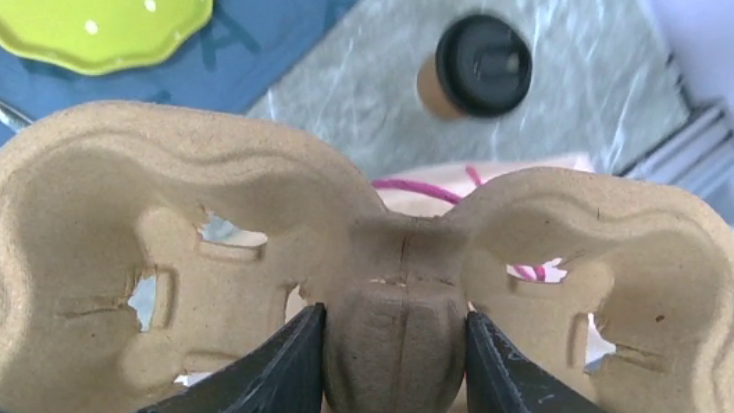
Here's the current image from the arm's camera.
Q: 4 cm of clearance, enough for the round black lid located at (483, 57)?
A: No.
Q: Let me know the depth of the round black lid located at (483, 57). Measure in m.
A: 0.445
